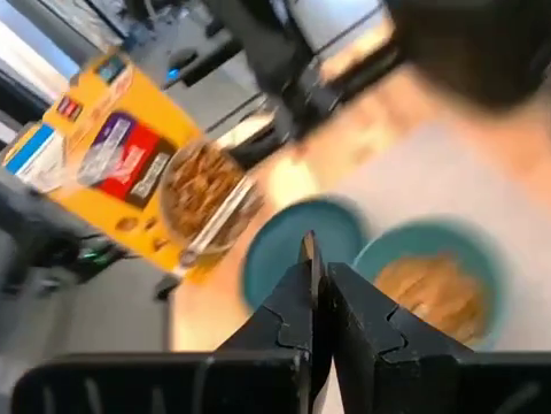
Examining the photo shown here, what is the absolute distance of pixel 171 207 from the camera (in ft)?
1.88

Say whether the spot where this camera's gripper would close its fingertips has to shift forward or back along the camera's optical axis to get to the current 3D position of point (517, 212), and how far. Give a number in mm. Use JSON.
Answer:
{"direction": "forward", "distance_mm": 298}

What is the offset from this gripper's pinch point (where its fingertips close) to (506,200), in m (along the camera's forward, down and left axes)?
(0.311, -0.027, -0.254)

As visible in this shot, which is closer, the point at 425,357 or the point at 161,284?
the point at 425,357

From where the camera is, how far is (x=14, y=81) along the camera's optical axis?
58.7cm

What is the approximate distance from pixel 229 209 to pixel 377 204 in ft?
0.81

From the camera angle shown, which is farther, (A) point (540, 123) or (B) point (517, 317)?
(A) point (540, 123)

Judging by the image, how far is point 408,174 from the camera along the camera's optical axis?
0.53 metres

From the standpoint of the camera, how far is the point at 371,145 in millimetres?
603

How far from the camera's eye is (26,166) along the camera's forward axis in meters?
0.44

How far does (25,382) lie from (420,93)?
0.66 meters

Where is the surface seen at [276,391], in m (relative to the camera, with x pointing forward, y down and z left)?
(0.036, 0.018, 0.000)

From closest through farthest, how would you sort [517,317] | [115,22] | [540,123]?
[517,317] → [540,123] → [115,22]

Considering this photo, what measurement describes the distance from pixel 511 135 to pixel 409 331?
504 millimetres

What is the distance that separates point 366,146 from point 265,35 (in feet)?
0.82

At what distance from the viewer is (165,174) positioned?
557 mm

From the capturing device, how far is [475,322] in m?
0.34

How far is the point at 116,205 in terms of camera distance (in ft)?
1.72

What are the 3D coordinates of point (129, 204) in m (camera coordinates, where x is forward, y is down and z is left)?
(0.534, -0.004, 0.207)

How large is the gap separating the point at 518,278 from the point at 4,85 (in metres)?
0.73

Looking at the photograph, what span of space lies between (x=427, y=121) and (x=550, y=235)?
25.3 centimetres

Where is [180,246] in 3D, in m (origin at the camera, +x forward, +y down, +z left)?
(0.597, 0.063, 0.150)

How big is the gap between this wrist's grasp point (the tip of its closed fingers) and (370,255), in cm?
31.6

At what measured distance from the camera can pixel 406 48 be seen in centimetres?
59.0

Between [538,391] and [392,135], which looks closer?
[538,391]

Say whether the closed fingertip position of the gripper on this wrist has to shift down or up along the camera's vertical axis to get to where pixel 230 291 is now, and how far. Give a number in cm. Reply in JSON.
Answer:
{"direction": "down", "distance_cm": 11.4}

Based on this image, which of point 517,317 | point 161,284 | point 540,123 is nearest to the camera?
point 517,317
